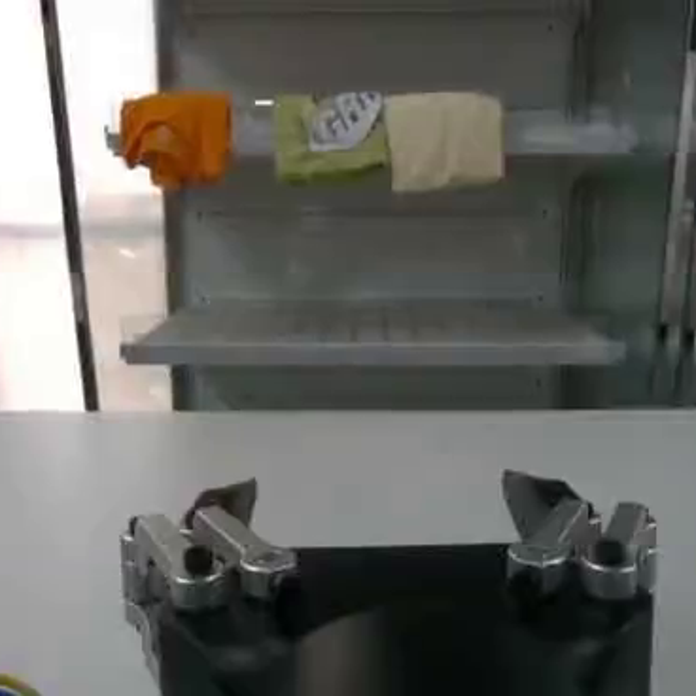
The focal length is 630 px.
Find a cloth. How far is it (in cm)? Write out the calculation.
Location: (443, 123)
Edge pixels: (390, 144), (501, 136)
Size in the image = sqrt((501 - 390)**2 + (144 - 136)**2) = 111 px
True size ~ 18.3 cm
Depth = focal length * true size / size in the image = 630 * 18.3 / 111 = 103.9 cm
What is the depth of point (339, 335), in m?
1.165
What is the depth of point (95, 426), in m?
0.544
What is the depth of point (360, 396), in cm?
149.2
